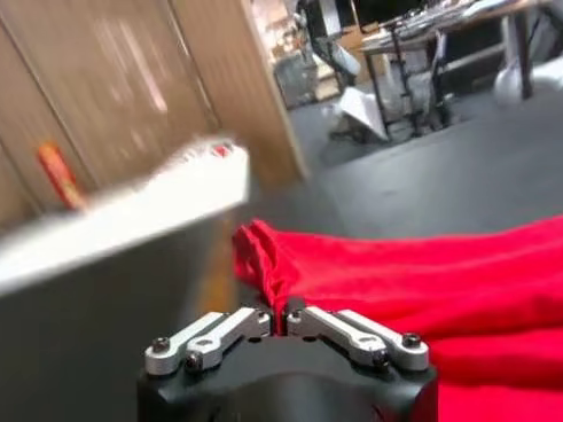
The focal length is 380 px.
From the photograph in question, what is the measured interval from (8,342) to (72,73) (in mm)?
1011

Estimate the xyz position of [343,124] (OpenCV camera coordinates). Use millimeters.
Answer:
(592, -835, 3689)

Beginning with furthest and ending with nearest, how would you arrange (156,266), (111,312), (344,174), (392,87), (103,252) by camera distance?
(392,87) > (103,252) > (344,174) > (156,266) > (111,312)

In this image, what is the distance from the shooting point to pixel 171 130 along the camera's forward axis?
51.52 inches

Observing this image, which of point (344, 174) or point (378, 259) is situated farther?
point (344, 174)

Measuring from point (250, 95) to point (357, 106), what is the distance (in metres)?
2.328

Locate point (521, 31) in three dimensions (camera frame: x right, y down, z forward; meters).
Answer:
(1.270, -0.952, 2.067)

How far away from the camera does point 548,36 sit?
2.651 meters

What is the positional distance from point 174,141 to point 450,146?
40.00 inches

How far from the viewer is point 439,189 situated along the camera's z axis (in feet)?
1.395

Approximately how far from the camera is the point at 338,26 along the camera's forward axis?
9.285 ft

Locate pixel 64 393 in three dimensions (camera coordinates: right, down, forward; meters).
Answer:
(-0.195, 0.165, 0.325)

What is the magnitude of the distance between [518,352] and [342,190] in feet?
0.990

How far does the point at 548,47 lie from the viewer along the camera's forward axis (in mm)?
2625

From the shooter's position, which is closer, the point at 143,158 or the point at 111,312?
the point at 111,312

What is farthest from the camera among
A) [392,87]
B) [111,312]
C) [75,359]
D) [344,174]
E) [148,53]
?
[392,87]

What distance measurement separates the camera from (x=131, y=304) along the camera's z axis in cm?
42.5

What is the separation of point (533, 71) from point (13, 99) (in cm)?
286.1

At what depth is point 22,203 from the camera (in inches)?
54.25

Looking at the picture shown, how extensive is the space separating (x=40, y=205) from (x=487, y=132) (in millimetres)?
1458

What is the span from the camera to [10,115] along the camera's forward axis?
48.76 inches

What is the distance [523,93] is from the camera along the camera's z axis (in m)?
2.242

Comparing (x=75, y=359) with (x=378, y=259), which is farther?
(x=75, y=359)
